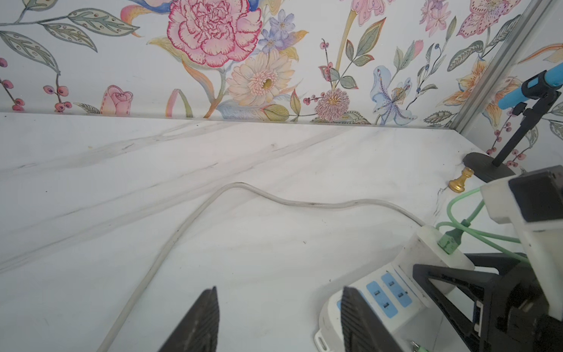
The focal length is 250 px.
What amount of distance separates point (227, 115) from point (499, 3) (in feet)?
2.26

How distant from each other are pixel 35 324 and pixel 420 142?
0.71 metres

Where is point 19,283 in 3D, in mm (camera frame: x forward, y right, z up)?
(229, -228, -87)

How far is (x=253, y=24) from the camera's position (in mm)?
438

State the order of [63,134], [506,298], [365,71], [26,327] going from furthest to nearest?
[365,71] → [63,134] → [26,327] → [506,298]

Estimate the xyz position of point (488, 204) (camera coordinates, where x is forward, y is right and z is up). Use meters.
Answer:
(0.198, 0.159, -0.020)

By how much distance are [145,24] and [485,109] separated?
2.903 feet

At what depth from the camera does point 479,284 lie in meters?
0.20

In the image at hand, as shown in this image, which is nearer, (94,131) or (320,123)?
(94,131)

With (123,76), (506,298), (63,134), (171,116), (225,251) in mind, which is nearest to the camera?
(506,298)

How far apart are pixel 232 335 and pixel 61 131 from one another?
36.1 cm

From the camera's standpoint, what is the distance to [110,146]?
369mm

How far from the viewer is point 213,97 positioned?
1.628 ft

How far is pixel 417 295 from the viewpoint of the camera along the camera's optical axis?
10.95 inches

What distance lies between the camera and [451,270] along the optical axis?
0.23 m

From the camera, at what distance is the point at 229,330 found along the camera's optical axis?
0.24 metres

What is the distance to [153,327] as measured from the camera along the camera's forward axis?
0.23m

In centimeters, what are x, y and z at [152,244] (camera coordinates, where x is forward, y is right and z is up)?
(28.0, -13.9, -6.8)

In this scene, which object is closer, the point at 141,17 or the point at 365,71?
the point at 141,17

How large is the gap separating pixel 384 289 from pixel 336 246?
77 millimetres

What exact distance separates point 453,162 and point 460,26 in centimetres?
30.6

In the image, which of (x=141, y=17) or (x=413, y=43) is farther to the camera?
(x=413, y=43)

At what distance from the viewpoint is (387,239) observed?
365 mm
